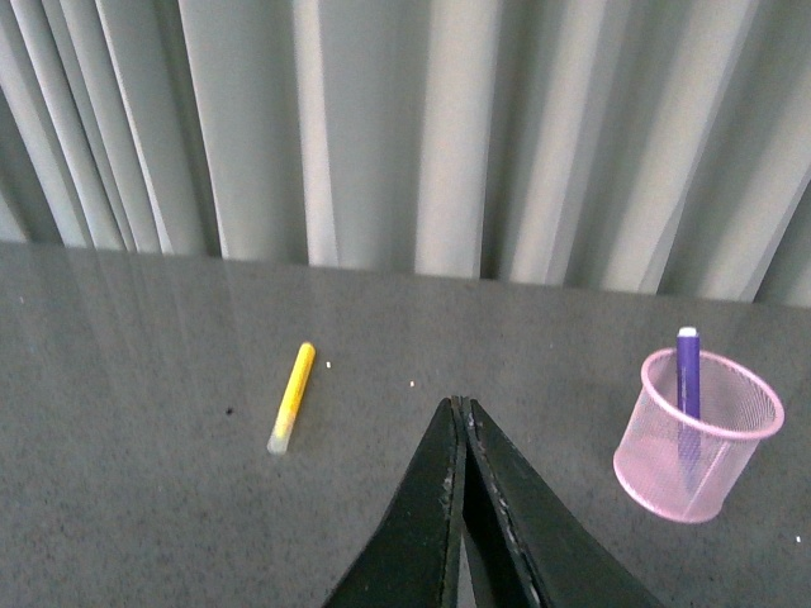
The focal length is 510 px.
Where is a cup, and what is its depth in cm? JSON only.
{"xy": [697, 437], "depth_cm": 32.1}
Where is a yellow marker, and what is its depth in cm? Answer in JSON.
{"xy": [293, 397], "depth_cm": 44.4}
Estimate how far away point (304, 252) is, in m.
0.727
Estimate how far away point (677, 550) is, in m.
0.347
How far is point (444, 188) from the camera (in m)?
0.601
